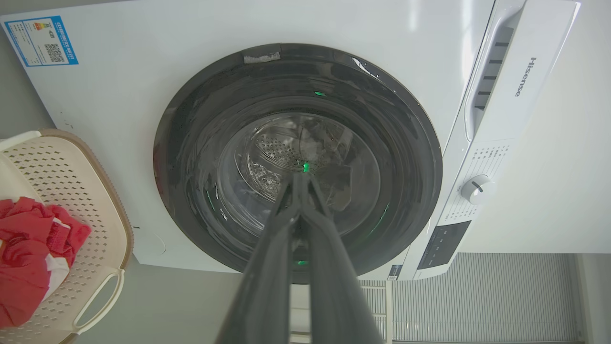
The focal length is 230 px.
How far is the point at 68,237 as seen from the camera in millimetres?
413

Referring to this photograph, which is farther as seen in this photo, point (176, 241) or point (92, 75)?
point (176, 241)

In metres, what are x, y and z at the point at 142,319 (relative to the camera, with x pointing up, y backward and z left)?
(-0.459, -0.671, 0.481)

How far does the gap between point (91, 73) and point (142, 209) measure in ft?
0.983

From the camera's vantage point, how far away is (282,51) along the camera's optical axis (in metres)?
0.302

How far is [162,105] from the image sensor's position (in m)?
0.384

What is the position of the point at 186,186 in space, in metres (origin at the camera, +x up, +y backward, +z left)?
(-0.039, -0.432, 0.218)

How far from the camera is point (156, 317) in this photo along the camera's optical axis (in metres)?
0.732

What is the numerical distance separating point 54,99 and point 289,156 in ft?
1.428

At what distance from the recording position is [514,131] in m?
0.396

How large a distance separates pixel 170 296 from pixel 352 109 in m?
0.889

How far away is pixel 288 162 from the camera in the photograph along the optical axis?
18.73 inches

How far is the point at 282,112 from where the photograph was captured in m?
0.371

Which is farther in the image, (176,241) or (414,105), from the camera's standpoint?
(176,241)

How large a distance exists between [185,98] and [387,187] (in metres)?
0.363

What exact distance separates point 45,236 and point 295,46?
494 mm

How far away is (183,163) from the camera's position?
0.406m

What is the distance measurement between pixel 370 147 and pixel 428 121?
96mm

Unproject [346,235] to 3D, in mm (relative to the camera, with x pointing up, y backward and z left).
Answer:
(-149, -492, -90)

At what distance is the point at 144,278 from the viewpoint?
690mm

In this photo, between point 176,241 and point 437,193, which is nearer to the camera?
point 437,193
